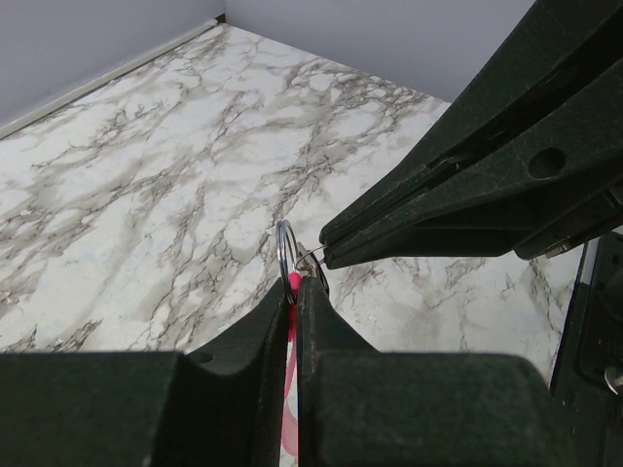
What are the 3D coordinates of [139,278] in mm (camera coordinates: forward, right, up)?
(386, -178, -41)

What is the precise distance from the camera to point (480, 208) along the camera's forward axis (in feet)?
0.46

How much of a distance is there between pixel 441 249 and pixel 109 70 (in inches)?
26.73

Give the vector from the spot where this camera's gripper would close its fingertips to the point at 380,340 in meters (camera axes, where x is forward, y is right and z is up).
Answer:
(0.207, 0.068, -0.076)

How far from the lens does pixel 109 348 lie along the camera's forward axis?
340 mm

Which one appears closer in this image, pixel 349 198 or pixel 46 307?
pixel 46 307

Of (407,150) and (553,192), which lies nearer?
(553,192)

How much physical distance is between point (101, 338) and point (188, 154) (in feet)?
0.85

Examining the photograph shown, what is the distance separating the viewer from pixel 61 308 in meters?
0.36

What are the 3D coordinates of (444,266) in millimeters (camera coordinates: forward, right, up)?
(411, 139, -29)

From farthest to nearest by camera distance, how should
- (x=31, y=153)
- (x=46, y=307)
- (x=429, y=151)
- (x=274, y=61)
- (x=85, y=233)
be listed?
(x=274, y=61), (x=31, y=153), (x=85, y=233), (x=46, y=307), (x=429, y=151)

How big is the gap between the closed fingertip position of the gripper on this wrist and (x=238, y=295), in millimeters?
243

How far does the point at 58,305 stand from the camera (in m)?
0.36

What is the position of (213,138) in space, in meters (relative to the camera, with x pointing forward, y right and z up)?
(0.529, -0.141, 0.139)

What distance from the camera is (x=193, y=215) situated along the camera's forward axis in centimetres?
44.1

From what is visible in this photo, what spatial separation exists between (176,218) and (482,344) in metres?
0.35

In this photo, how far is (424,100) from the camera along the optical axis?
60.9cm

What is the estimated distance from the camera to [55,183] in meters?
0.46

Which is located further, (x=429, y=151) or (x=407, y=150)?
(x=407, y=150)

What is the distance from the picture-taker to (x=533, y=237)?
0.15m

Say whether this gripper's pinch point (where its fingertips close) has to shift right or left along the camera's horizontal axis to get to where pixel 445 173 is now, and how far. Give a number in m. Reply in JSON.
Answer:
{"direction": "right", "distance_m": 0.050}

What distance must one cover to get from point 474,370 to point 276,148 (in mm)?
511

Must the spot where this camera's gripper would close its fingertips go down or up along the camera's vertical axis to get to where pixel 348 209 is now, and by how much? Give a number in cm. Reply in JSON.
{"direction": "up", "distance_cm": 2.9}

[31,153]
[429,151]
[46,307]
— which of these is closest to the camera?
[429,151]

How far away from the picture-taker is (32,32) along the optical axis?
1.717 ft

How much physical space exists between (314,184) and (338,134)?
108 mm

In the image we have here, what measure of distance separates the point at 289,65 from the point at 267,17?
0.539 feet
